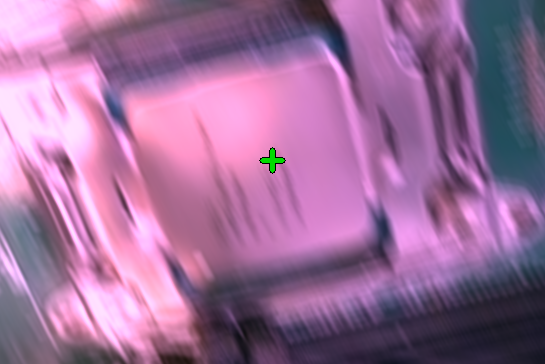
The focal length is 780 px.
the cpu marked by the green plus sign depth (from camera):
14.1 cm
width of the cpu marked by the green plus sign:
4.0 cm
